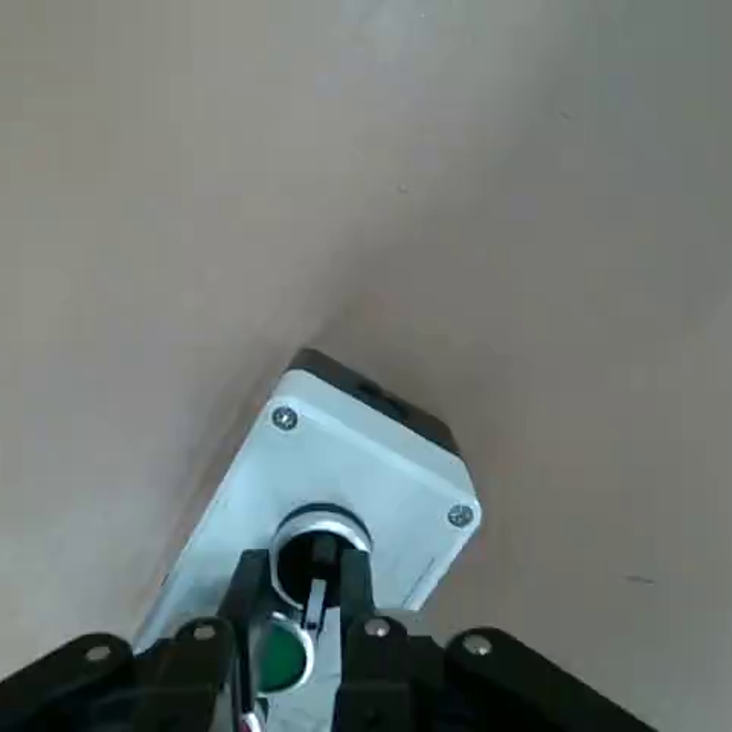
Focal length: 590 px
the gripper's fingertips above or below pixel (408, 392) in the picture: below
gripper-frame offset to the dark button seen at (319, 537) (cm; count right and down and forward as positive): 0, -1, 0
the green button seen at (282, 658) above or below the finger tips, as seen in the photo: below
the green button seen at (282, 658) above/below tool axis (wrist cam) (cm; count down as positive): 3
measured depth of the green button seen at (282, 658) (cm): 16
